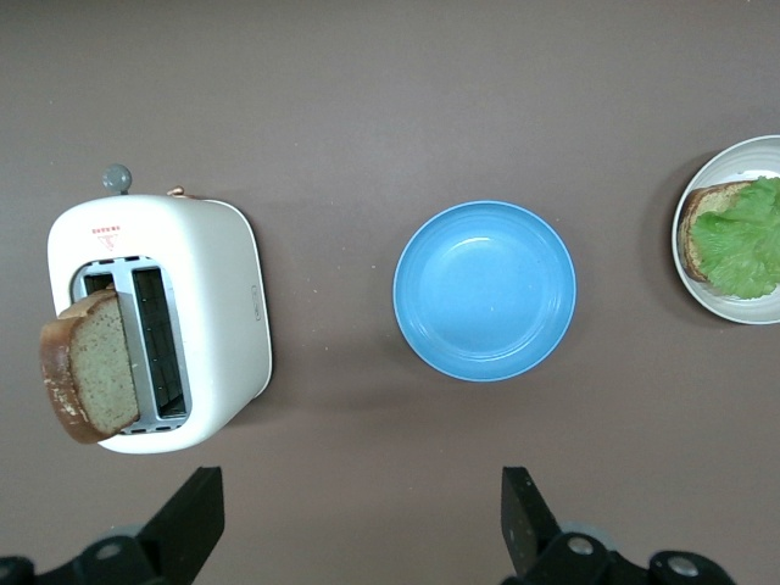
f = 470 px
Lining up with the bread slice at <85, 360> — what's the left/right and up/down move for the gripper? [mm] Left 214 mm; up 1 mm.
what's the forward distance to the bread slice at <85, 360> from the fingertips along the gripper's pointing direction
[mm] 177 mm.
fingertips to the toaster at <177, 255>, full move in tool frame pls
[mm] Left 167 mm; up 77 mm; forward 227 mm.
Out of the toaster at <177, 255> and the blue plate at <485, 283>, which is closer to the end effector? The toaster.
